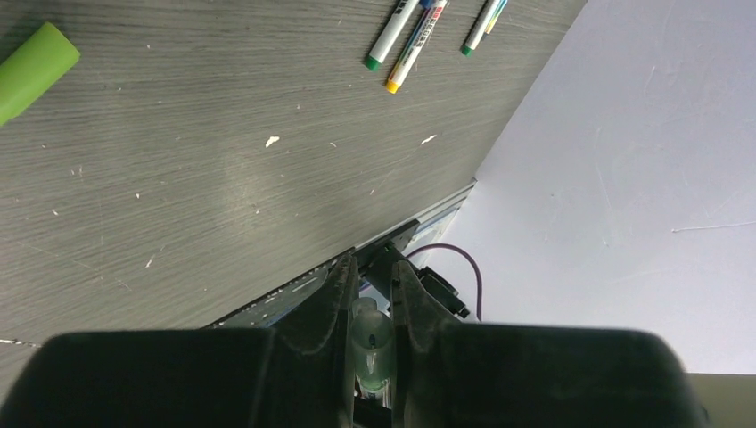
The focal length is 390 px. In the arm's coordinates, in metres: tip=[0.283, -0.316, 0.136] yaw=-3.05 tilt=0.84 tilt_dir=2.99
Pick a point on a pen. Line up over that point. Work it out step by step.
Pen: pixel (423, 28)
Going straight down, the gripper lands at: (195, 111)
Error right in the picture ≈ 0.166 m
Error up in the picture ≈ -0.031 m, ignoring height (the point only appears above the landing spot because of the viewpoint)
Picture right, in the arm's axes = (cos(yaw), sin(yaw)) = (cos(-3.05), sin(-3.05)) = (-0.996, -0.091)
Picture up, in the arm's axes = (-sin(yaw), cos(yaw)) = (0.091, -0.996)
Move = error right × picture right + error up × picture up = 0.166 × (-0.996, -0.091) + (-0.031) × (0.091, -0.996) = (-0.168, 0.016) m
Goal = tip + move = (0.283, -0.316) + (-0.168, 0.016) = (0.115, -0.300) m
Distance to move = √((-0.168)² + 0.016²) = 0.169 m
Already lined up (within 0.02 m)? 0.169 ≥ 0.02, so no
